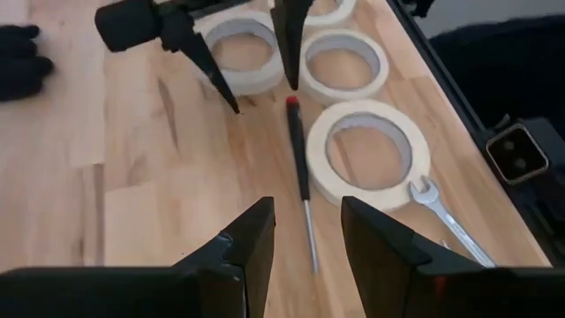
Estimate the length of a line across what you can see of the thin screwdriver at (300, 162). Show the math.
Real size ≈ 17.2 cm
Endpoints: (291, 96), (316, 272)
Size in the image = √((316 - 291)² + (272 - 96)²) = 178 px
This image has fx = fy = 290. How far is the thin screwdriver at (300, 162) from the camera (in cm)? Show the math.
Distance = focal length · real size / size in the image = 290 · 17.2 / 178 = 28.0 cm
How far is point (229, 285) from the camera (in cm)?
4.9
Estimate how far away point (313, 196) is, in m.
0.26
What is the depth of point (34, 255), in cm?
23.2
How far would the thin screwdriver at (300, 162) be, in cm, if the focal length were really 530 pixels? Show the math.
Distance = focal length · real size / size in the image = 530 · 17.2 / 178 = 51.2 cm
